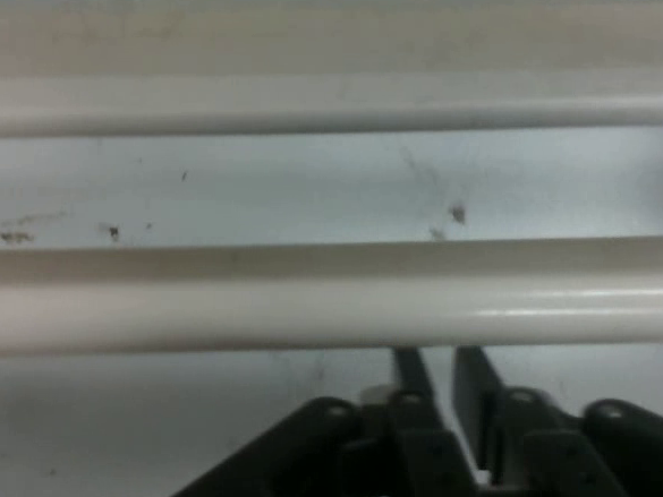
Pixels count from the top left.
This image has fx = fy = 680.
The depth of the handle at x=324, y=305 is 5.6 inches.
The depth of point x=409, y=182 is 10.8 inches.
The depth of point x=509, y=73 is 4.6 inches.
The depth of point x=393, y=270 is 5.7 inches.
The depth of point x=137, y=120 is 4.5 inches.
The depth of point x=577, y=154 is 10.9 inches.
